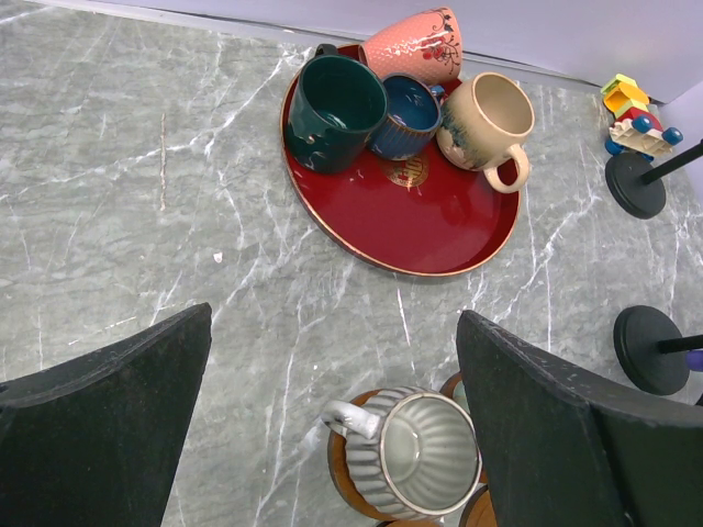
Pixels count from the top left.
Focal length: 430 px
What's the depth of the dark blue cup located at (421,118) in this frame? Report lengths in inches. Around 19.2 in
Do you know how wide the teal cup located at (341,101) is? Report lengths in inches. Around 3.1 in
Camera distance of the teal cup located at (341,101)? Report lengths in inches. Around 17.8 in
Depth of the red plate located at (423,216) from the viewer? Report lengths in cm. Around 49.1 cm
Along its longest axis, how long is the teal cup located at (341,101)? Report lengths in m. Around 0.114 m
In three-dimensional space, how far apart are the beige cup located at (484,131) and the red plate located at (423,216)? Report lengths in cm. Around 11.2 cm
